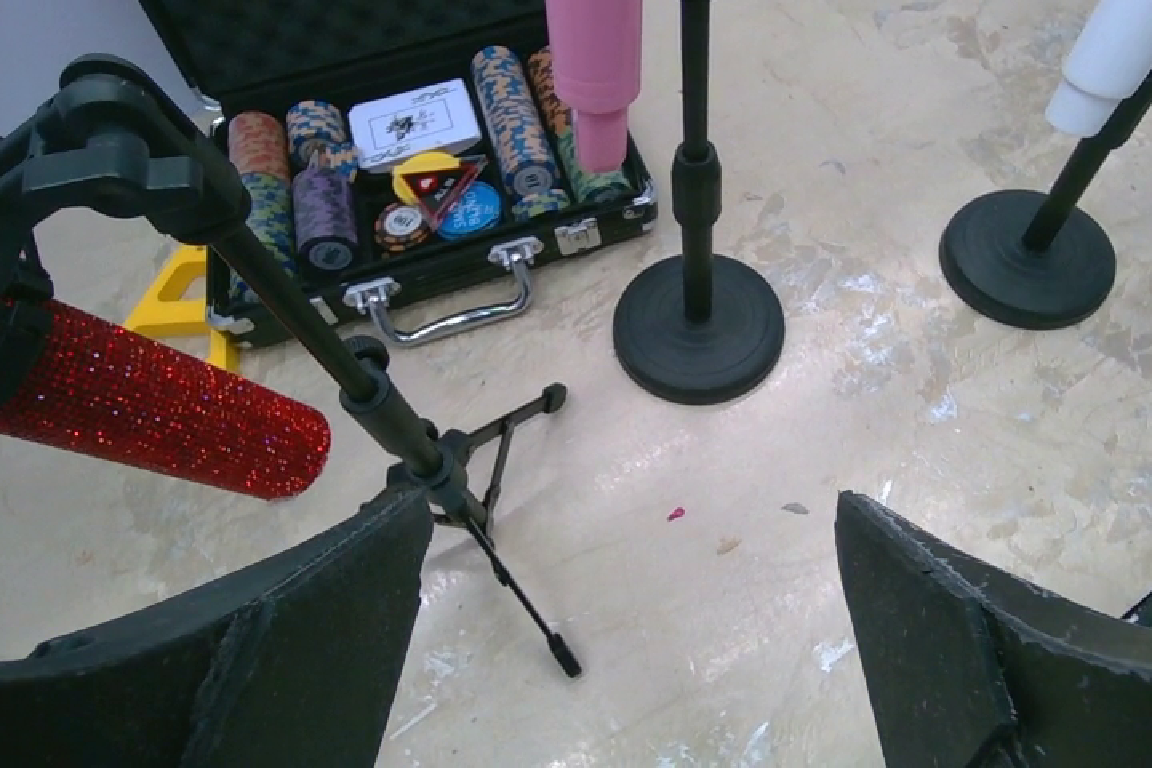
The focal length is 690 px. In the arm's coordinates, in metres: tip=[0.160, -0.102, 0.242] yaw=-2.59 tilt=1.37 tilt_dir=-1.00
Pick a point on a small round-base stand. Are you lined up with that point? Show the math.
Small round-base stand: at (1029, 255)
Going straight down, the gripper lands at: (683, 668)
Gap right in the image ≈ 0.228 m
Gap up in the image ≈ 0.247 m
Image right, in the arm's axes = (cos(yaw), sin(yaw)) = (cos(-2.59), sin(-2.59)) = (-0.852, -0.524)
Image up, in the arm's axes = (-sin(yaw), cos(yaw)) = (0.524, -0.852)
Move = gap right × image right + gap up × image up = 0.228 × (-0.852, -0.524) + 0.247 × (0.524, -0.852) = (-0.065, -0.330) m
Target = tip + move = (0.160, -0.102) + (-0.065, -0.330) = (0.095, -0.432) m
Distance to move = √((-0.065)² + (-0.330)²) = 0.336 m
Lined up (within 0.02 m)? 0.336 ≥ 0.02, so no
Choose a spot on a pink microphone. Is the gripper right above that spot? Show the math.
Pink microphone: at (581, 44)
Going straight down, the gripper lands at: (683, 668)
Gap right in the image ≈ -0.021 m
Gap up in the image ≈ 0.162 m
Image right, in the arm's axes = (cos(yaw), sin(yaw)) = (cos(-2.59), sin(-2.59)) = (-0.852, -0.524)
Image up, in the arm's axes = (-sin(yaw), cos(yaw)) = (0.524, -0.852)
Move = gap right × image right + gap up × image up = -0.021 × (-0.852, -0.524) + 0.162 × (0.524, -0.852) = (0.103, -0.127) m
Target = tip + move = (0.160, -0.102) + (0.103, -0.127) = (0.263, -0.229) m
Distance to move = √(0.103² + (-0.127)²) = 0.164 m
Lined up (within 0.02 m)? 0.164 ≥ 0.02, so no
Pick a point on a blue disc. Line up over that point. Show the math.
Blue disc: at (477, 212)
Going straight down, the gripper lands at: (683, 668)
Gap right in the image ≈ -0.141 m
Gap up in the image ≈ 0.299 m
Image right, in the arm's axes = (cos(yaw), sin(yaw)) = (cos(-2.59), sin(-2.59)) = (-0.852, -0.524)
Image up, in the arm's axes = (-sin(yaw), cos(yaw)) = (0.524, -0.852)
Move = gap right × image right + gap up × image up = -0.141 × (-0.852, -0.524) + 0.299 × (0.524, -0.852) = (0.277, -0.181) m
Target = tip + move = (0.160, -0.102) + (0.277, -0.181) = (0.437, -0.283) m
Distance to move = √(0.277² + (-0.181)²) = 0.331 m
Lined up already (within 0.02 m)? 0.331 ≥ 0.02, so no
